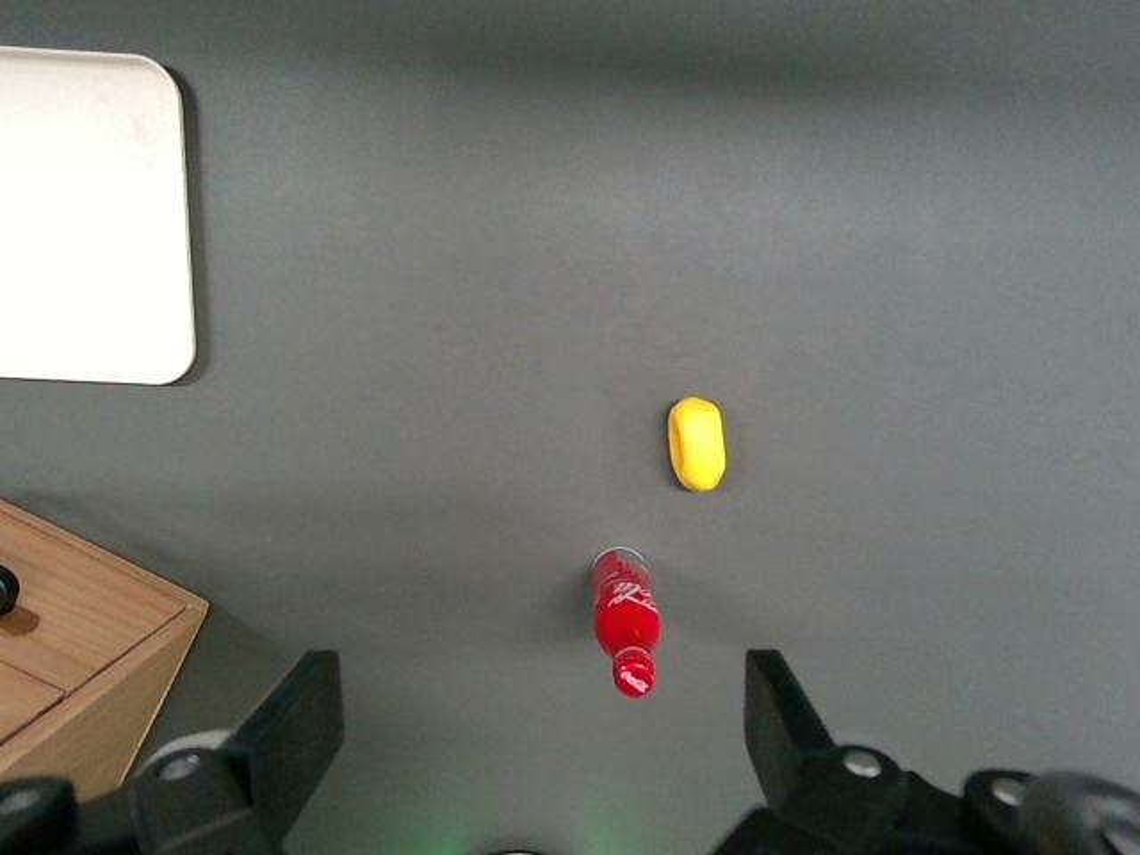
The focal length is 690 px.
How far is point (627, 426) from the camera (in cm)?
62.0
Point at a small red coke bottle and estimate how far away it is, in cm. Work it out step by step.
Pixel: (627, 622)
Opposite edges: (595, 630), (657, 615)
Apparent span = √((657 - 595)² + (630 - 615)²) = 64 px
Real span ≈ 4.9 cm
Distance from the camera = focal length · real span / apparent span = 690 · 4.9 / 64 = 52.8 cm
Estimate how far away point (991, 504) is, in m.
0.640
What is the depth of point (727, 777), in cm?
68.7
